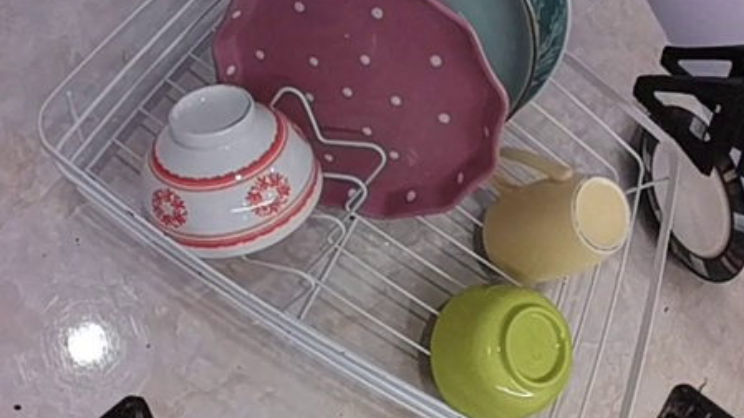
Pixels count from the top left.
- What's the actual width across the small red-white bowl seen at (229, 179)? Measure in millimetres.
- approximately 94 millimeters
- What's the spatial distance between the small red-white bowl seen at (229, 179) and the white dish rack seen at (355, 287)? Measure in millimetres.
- approximately 165 millimeters
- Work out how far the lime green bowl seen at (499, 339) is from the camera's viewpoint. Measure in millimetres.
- approximately 374 millimeters
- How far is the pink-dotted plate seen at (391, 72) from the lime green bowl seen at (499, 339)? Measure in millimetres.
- approximately 190 millimeters
